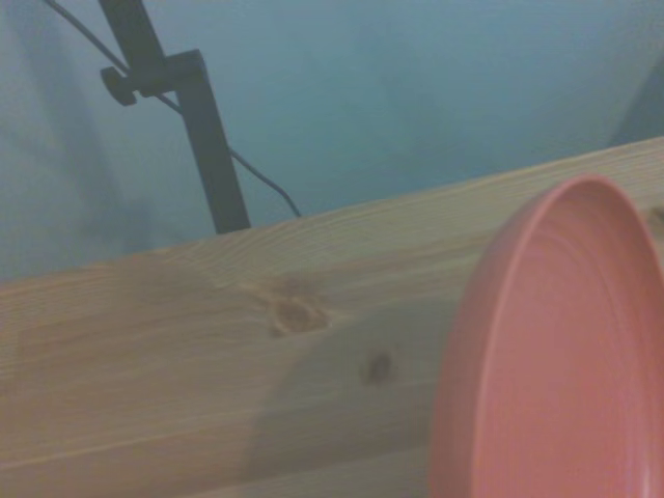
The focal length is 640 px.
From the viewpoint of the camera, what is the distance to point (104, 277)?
43.2 centimetres

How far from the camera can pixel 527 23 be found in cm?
70.9

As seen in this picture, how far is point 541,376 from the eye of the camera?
24.9 centimetres

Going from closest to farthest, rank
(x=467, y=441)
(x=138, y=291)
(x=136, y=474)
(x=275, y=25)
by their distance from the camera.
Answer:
(x=467, y=441)
(x=136, y=474)
(x=138, y=291)
(x=275, y=25)

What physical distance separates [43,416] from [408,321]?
0.742 ft

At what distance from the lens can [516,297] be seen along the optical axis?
0.774 ft

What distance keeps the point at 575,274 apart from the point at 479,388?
0.402 feet

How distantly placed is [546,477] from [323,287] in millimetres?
193

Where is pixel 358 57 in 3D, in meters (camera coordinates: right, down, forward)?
(0.031, -0.216, 0.708)

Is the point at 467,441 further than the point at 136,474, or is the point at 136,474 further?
the point at 136,474

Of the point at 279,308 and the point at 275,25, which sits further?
the point at 275,25

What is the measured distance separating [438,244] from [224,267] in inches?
5.53

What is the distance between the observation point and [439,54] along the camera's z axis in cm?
72.2

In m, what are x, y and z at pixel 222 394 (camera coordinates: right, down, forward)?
(-0.063, 0.084, 0.376)

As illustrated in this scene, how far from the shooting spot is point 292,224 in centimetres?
43.2

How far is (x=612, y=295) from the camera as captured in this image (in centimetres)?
28.2

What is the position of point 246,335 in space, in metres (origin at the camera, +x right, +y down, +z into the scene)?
(-0.052, 0.052, 0.394)

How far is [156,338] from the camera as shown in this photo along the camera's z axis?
0.402m

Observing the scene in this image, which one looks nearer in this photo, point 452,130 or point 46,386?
point 46,386

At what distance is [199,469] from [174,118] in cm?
48.4

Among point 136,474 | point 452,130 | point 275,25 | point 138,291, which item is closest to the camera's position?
point 136,474

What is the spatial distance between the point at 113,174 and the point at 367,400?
21.54 inches

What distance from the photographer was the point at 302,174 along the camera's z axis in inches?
33.00
